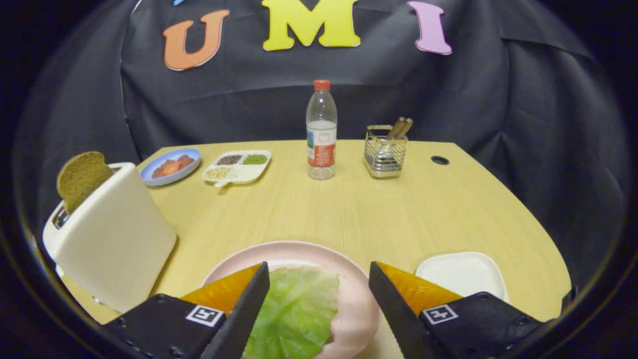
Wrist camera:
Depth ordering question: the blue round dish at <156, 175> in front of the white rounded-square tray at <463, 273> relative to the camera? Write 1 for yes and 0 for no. 0
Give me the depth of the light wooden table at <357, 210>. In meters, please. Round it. 0.36 m.
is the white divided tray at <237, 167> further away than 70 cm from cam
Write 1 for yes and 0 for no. 0
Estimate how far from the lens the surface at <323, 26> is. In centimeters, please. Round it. The camera is 55 cm from the surface at <323, 26>.
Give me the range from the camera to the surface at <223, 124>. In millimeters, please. I'd estimate 719 mm.
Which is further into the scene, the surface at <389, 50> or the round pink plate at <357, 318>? That's the surface at <389, 50>.
